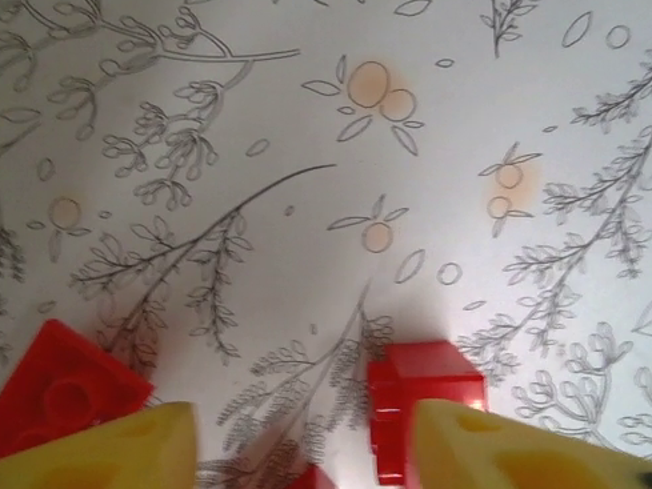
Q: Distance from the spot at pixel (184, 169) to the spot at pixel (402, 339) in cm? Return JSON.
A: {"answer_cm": 8}
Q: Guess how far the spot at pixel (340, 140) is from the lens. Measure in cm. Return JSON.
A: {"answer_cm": 15}
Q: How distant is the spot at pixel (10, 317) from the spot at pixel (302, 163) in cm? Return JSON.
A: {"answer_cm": 10}
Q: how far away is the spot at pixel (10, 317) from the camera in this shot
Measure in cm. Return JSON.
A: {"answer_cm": 15}
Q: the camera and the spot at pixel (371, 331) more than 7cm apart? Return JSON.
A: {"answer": true}
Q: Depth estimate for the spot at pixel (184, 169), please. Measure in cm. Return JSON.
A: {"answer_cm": 14}
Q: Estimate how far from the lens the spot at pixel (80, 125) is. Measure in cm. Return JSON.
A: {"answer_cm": 14}
